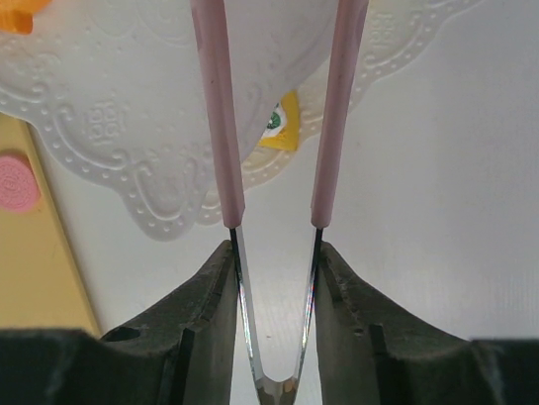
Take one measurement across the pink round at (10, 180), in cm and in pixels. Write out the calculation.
Actual size ~ 4.6 cm
Edge pixels: (2, 155), (21, 212)
Size in the image = sqrt((21 - 2)**2 + (212 - 155)**2) = 60 px
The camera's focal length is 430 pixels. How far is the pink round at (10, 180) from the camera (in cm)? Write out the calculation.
Distance from the camera = focal length * actual size / size in the image = 430 * 4.6 / 60 = 33.0 cm
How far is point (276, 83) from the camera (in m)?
0.155
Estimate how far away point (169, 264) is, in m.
0.332
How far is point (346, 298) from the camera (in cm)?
9.4
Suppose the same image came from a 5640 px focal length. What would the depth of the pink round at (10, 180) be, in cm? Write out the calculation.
Distance from the camera = focal length * actual size / size in the image = 5640 * 4.6 / 60 = 432.4 cm
